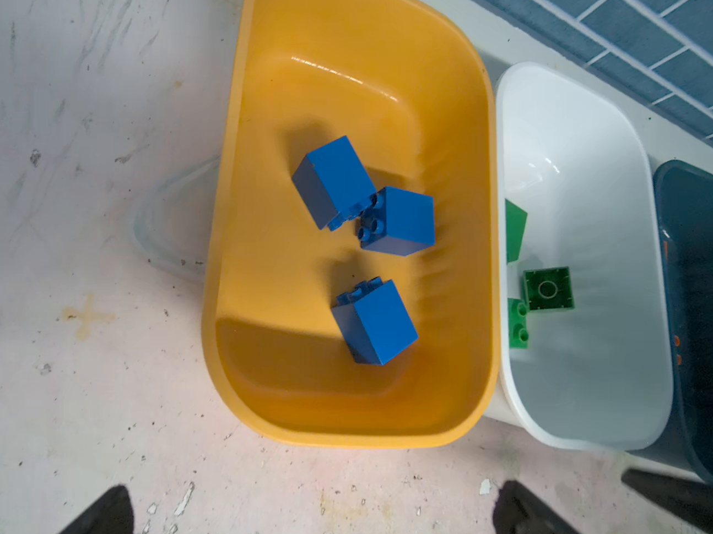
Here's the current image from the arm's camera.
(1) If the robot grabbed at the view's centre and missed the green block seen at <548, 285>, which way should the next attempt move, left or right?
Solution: Right
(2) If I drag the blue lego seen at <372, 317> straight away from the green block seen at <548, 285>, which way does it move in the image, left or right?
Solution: Left
